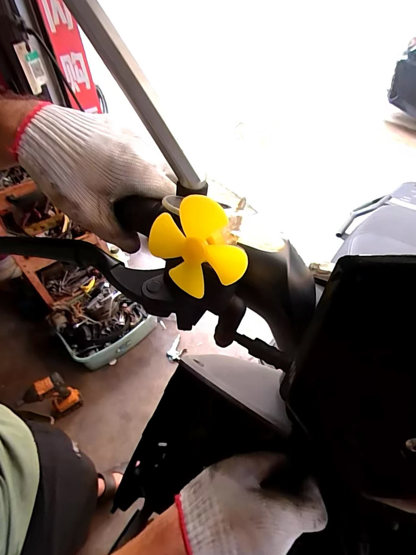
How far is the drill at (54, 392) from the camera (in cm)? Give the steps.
Edge pixels: (21, 415), (71, 386)
Physical size ≈ 22.6 cm
Size in the image = sqrt((71 - 21)^2 + (415 - 386)^2) = 58 px
Focal length ≈ 320 px
Distance from the camera = focal length * physical size / size in the image = 320 * 22.6 / 58 = 124.7 cm
